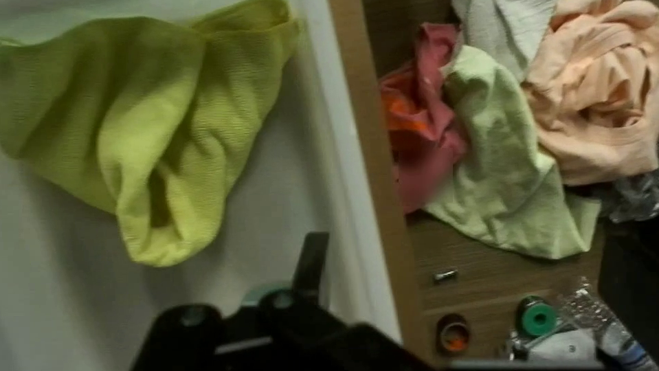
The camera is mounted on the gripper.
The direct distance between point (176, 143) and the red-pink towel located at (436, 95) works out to 33.8 cm.
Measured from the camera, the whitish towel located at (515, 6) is 57.6 cm away.
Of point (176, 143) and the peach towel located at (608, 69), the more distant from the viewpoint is the peach towel located at (608, 69).
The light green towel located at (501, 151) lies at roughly 60.5 cm from the camera.
